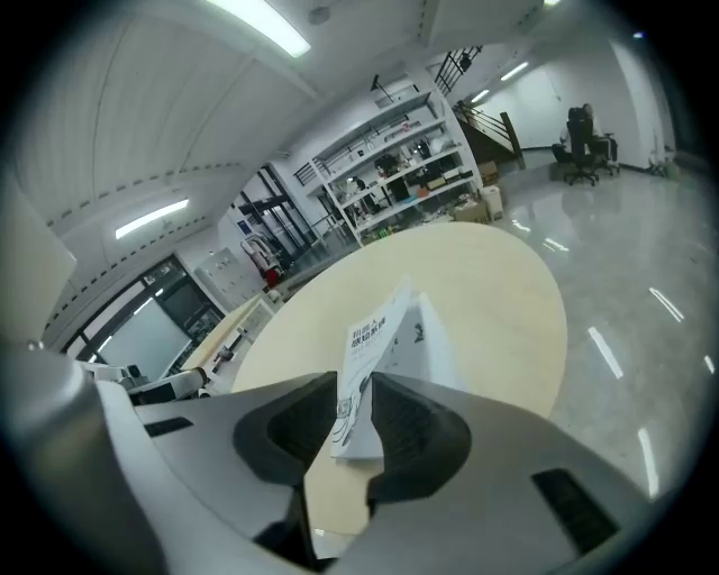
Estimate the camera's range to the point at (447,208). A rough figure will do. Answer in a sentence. The z-distance from the camera to the point at (447,208) is 2.3 metres.
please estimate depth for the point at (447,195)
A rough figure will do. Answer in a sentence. Looking through the camera, the point at (447,195) is about 2.4 metres away.
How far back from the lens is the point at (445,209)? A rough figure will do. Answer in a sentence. The range from the camera to the point at (445,209) is 2.3 metres.
